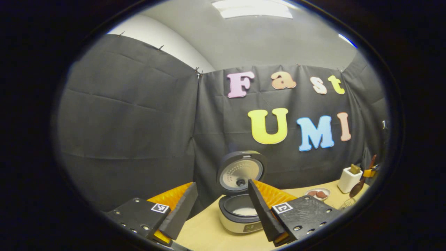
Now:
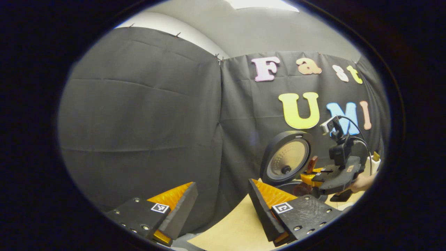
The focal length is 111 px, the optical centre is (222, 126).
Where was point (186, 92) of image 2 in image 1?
[162, 108]
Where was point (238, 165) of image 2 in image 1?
[209, 176]
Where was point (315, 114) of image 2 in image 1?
[283, 129]
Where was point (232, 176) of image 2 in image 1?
[205, 185]
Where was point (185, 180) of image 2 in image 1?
[160, 186]
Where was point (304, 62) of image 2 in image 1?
[279, 76]
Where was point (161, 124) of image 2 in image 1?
[139, 137]
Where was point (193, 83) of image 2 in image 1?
[170, 100]
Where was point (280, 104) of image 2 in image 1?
[249, 120]
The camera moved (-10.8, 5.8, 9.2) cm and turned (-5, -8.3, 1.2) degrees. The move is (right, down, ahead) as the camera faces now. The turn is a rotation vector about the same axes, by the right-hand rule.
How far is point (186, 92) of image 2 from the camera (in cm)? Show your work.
Match in image 1: (162, 108)
Lens distortion: too large to triangulate
Depth by eye: about 75.9 cm
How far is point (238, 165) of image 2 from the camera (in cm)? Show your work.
Match in image 1: (209, 176)
Lens distortion: too large to triangulate
Depth by eye: about 88.4 cm
